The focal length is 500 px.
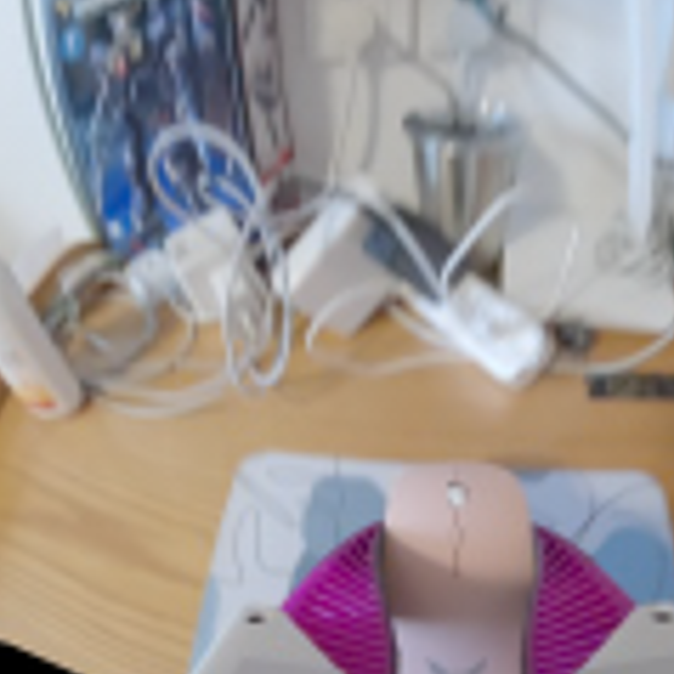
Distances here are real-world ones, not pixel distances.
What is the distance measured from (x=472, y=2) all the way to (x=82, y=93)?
342 mm

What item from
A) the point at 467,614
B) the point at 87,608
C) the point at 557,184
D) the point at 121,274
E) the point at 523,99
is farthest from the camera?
the point at 121,274

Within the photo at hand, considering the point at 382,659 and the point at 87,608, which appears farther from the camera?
the point at 87,608

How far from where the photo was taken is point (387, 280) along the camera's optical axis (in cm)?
35.1

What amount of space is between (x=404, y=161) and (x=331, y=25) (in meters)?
0.14

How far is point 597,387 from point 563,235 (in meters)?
0.16

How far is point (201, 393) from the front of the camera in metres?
0.36

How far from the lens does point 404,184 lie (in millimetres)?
446

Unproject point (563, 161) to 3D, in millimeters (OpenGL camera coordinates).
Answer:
(194, 158, -386)

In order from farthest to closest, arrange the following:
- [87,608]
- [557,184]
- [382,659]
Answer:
[557,184] → [87,608] → [382,659]

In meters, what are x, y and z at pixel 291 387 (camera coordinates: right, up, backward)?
(-0.033, -0.036, -0.350)

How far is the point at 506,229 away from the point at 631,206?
115mm

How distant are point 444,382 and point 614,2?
32.8 centimetres

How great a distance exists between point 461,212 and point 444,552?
28.9cm

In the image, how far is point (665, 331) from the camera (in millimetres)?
316

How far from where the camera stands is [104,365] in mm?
397

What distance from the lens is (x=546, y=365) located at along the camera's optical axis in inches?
12.78

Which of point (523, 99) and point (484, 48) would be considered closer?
point (484, 48)

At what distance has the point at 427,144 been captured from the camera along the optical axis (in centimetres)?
32.7

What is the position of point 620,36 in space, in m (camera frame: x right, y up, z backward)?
(0.209, 0.244, -0.292)

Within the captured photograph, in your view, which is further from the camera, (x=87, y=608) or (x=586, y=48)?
(x=586, y=48)

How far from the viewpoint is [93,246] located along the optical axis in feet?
1.67

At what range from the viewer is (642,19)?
22.8cm
